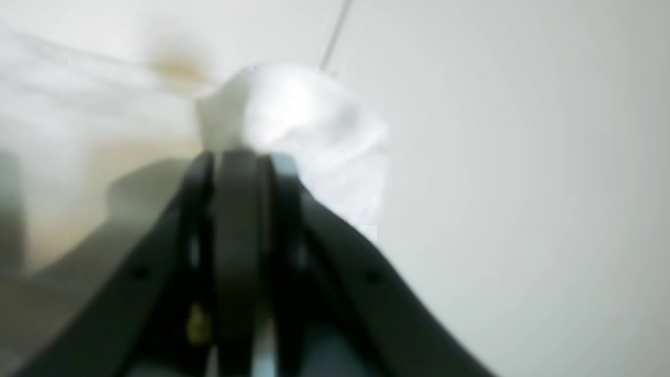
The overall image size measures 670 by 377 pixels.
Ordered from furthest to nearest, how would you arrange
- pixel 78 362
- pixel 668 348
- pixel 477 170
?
pixel 668 348, pixel 477 170, pixel 78 362

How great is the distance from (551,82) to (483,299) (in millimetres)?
99

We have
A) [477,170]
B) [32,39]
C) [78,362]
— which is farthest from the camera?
[477,170]

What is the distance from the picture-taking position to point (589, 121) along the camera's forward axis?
0.268m

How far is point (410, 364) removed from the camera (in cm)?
6.5

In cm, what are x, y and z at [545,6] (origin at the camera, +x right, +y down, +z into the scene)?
(8.3, -7.3, 23.8)

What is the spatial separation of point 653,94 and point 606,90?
0.120ft

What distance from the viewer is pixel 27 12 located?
0.133 m

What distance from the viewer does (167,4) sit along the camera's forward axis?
153mm

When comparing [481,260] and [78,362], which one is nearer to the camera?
[78,362]

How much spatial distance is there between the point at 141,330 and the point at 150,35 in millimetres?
109

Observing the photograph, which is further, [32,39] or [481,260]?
[481,260]

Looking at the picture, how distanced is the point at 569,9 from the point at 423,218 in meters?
0.108

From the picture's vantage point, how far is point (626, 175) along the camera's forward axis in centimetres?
29.1

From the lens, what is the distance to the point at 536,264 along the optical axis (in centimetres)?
26.8

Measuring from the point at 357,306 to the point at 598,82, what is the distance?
0.759 feet

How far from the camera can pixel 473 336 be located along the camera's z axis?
10.00 inches

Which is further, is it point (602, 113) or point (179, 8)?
point (602, 113)

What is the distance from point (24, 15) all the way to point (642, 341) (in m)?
0.356

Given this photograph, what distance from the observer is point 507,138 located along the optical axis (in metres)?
0.241

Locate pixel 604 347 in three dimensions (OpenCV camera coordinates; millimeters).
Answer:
(148, 90, 314)

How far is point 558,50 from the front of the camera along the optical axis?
0.248 metres

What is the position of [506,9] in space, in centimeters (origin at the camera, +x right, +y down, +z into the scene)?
(6.5, -6.9, 22.7)
